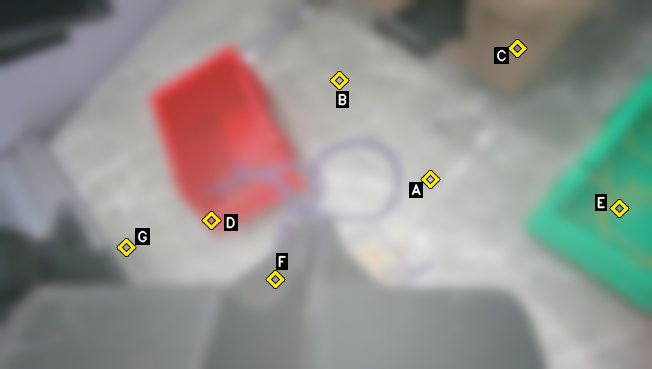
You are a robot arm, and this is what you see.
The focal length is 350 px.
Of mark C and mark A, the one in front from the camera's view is mark C.
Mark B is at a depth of 0.44 metres.
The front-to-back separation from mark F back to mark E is 0.23 metres.
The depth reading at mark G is 0.47 metres.
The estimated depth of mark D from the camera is 0.39 metres.
